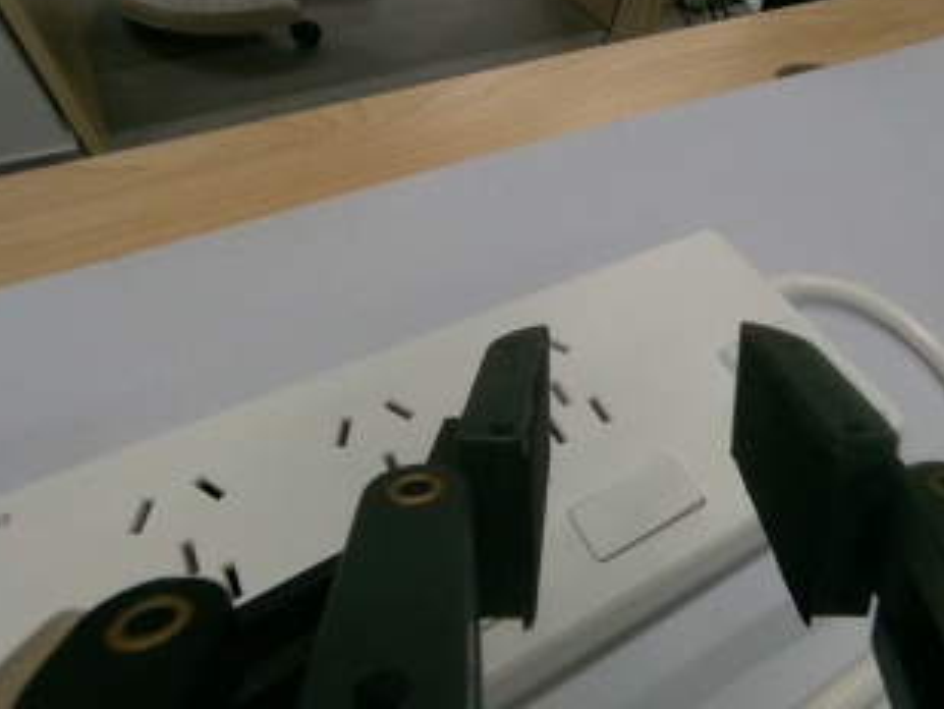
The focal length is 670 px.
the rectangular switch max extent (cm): 3.0
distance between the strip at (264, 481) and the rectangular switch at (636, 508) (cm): 8.4
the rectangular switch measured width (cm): 1.3
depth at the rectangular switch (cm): 14.9
